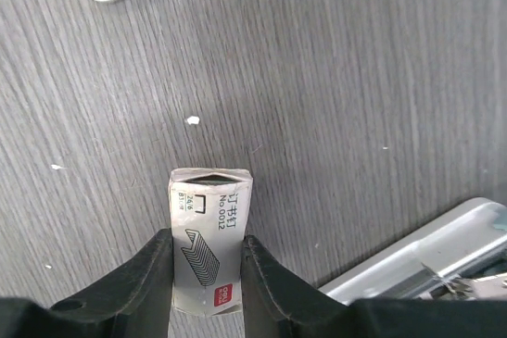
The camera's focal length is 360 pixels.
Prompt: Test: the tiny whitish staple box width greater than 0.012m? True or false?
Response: true

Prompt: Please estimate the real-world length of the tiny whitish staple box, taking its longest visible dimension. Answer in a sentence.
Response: I make the tiny whitish staple box about 0.056m.

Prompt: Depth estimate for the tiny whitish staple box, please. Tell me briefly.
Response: Somewhere near 0.124m.

